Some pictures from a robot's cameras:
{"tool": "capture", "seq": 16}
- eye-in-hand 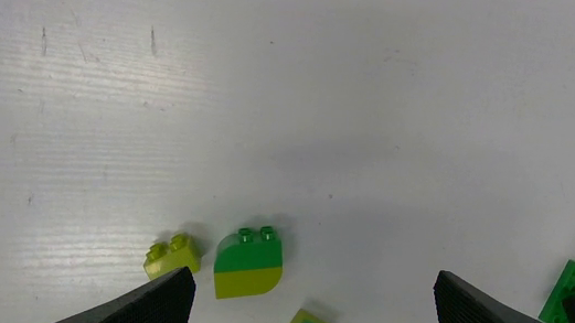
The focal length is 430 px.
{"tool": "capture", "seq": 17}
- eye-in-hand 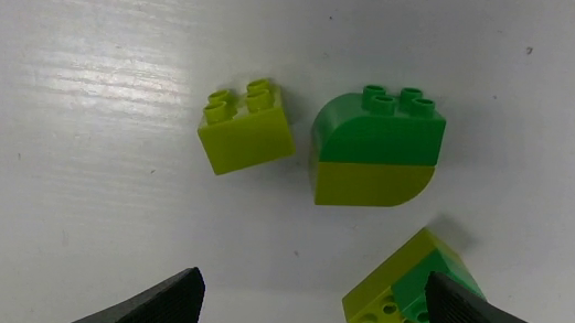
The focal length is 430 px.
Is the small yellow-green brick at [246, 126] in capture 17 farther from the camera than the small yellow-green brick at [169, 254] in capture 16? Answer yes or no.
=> no
